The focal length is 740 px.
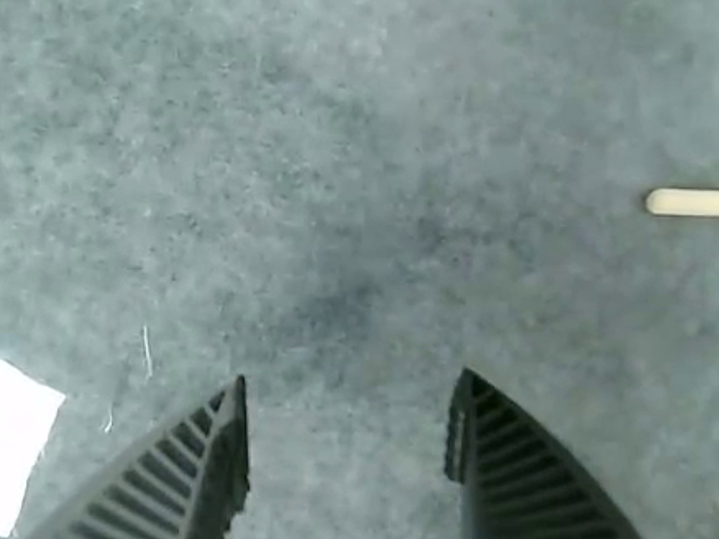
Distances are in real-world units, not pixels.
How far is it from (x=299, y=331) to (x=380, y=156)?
0.04m

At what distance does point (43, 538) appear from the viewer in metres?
0.09

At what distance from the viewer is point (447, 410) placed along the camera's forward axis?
0.576 feet

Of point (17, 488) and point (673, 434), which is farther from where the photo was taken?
point (673, 434)

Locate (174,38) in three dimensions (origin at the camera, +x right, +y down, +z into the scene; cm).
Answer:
(-3.9, -4.9, 15.6)

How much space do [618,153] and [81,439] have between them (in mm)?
138

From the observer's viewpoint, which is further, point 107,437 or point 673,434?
point 673,434

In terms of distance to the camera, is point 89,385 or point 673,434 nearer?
point 89,385

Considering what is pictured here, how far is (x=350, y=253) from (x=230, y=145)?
36 mm

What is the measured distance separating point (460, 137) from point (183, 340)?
0.08m

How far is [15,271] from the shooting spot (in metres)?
0.15

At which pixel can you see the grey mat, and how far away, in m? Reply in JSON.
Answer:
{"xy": [409, 84], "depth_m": 0.165}

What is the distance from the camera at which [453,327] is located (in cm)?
17.3

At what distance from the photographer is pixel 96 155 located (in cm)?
15.6

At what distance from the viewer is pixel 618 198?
17.6 cm

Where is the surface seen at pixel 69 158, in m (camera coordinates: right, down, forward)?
(-0.062, -0.024, 0.155)

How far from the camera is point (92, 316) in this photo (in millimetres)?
159

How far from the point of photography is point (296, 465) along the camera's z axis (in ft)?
0.56
